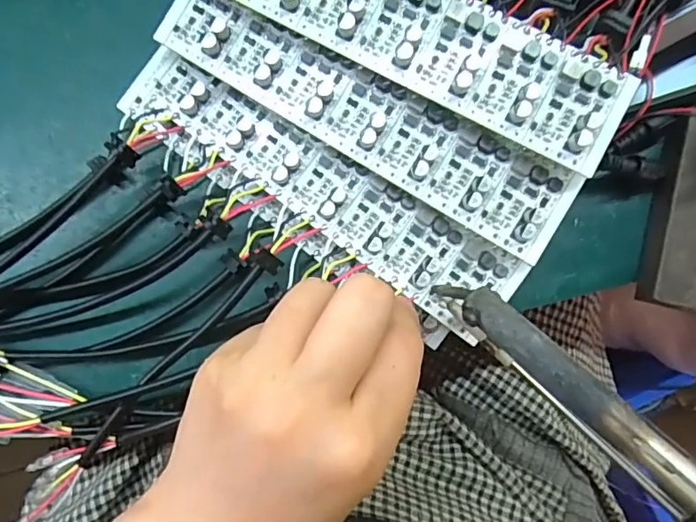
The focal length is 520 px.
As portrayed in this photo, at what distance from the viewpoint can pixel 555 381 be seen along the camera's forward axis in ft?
0.529

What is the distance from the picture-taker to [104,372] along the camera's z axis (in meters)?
0.225

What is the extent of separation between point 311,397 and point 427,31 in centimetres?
14.0

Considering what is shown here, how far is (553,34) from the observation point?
0.637ft

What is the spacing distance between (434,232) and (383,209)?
0.91 inches

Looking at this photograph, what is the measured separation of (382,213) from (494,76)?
0.068 meters

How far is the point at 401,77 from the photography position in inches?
7.75

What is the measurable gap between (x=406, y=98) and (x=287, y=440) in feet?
0.446

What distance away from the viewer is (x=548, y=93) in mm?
194

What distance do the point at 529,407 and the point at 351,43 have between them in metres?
0.243

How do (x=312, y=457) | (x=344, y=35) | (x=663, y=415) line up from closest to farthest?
(x=312, y=457)
(x=344, y=35)
(x=663, y=415)

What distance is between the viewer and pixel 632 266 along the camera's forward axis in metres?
0.235

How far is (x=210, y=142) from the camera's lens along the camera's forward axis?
0.218 meters

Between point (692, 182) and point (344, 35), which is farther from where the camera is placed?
point (692, 182)

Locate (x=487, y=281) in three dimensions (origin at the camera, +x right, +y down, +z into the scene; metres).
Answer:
(0.058, 0.009, 0.218)

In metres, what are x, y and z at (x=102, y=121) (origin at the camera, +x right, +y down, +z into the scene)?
(-0.108, -0.061, 0.229)

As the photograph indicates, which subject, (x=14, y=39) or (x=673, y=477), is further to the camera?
(x=14, y=39)

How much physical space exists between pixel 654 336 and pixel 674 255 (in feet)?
1.836

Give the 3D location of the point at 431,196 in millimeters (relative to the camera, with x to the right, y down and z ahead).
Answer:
(33, -26, 208)

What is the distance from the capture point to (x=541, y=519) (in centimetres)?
31.7

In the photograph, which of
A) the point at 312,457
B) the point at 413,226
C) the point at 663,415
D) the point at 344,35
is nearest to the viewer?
the point at 312,457

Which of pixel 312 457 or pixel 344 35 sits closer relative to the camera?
pixel 312 457

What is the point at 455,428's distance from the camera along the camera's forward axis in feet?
1.045
